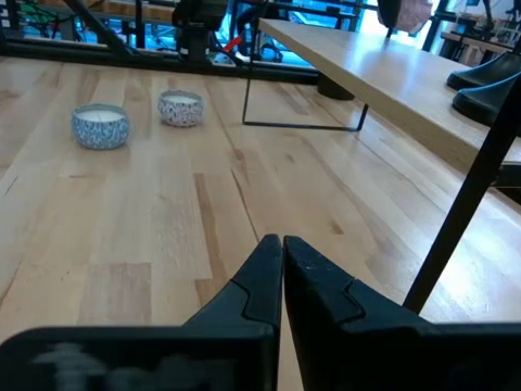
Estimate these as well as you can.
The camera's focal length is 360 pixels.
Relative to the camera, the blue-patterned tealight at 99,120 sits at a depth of 38.0cm.
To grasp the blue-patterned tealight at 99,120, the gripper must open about 5.8cm.
